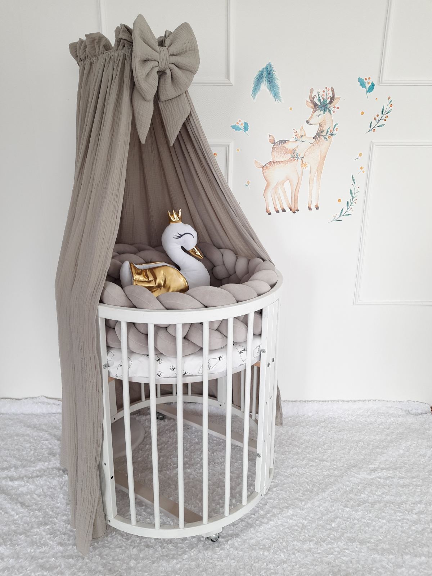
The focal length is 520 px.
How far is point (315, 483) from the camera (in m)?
2.073
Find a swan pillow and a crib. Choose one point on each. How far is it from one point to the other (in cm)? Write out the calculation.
Swan pillow: pixel (168, 273), depth ~ 178.7 cm
Crib: pixel (178, 413), depth ~ 165.4 cm
Gap across the image ~ 44.9 cm
Depth gap = 178.7 - 165.4 = 13.3 cm
Total distance = sqrt(gap across the image**2 + depth gap**2) = sqrt(44.9**2 + 13.3**2) = 46.8 cm
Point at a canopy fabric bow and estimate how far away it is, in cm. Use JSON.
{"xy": [163, 76], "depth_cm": 168.6}
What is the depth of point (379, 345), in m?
2.512
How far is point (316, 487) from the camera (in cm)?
204.9
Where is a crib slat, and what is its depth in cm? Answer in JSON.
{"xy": [126, 415], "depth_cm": 167.0}
